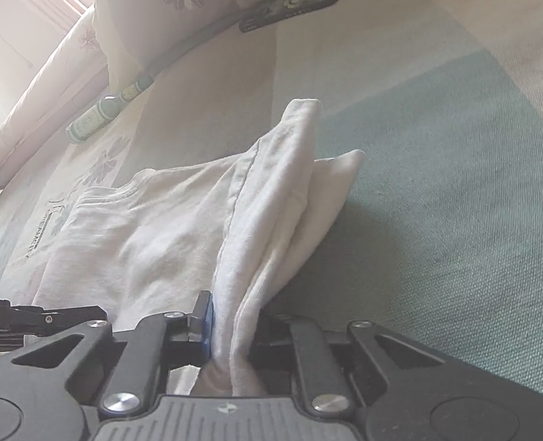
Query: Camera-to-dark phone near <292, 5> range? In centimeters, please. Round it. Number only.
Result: 40
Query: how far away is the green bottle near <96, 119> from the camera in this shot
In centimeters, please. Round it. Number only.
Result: 63
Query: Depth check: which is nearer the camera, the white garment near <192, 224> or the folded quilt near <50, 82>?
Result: white garment
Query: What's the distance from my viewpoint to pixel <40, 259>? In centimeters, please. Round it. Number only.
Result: 45
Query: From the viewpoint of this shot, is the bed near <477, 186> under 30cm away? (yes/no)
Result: yes
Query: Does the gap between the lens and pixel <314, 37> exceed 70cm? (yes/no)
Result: no
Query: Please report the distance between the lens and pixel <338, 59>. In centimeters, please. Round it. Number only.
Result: 28
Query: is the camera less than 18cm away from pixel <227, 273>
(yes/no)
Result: yes
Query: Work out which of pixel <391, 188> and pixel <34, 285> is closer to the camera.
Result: pixel <391, 188>
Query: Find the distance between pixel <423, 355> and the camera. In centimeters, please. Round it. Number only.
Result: 7
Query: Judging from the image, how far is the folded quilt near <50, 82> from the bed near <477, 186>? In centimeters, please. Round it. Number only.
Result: 112
